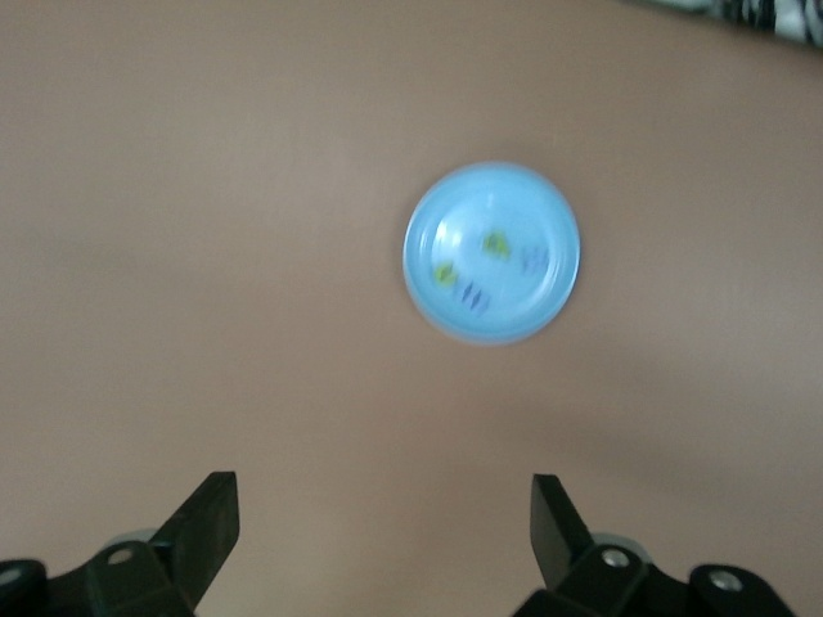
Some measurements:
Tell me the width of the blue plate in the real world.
~200 mm.

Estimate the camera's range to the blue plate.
~586 mm.

